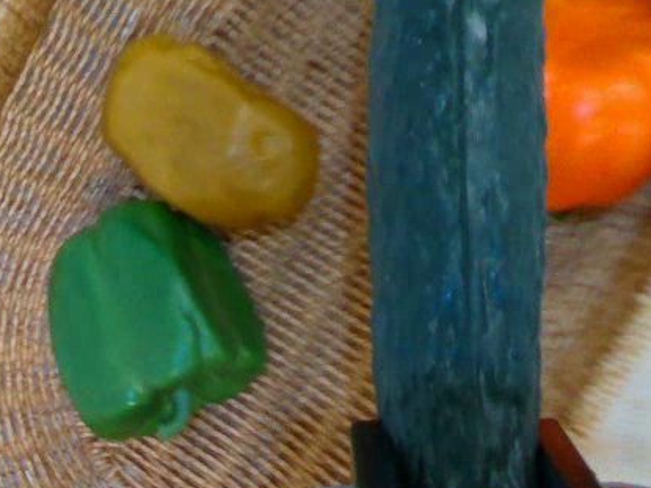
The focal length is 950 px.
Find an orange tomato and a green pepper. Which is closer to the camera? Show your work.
Orange tomato: pixel (621, 76), depth ≈ 28.8 cm
Green pepper: pixel (159, 333), depth ≈ 33.2 cm
Depths: 28.8 < 33.2
Closer to the camera: orange tomato
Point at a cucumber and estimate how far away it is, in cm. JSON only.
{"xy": [458, 129], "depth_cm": 15.3}
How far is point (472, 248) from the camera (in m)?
0.154
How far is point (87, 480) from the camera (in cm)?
40.3
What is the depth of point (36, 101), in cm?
38.9
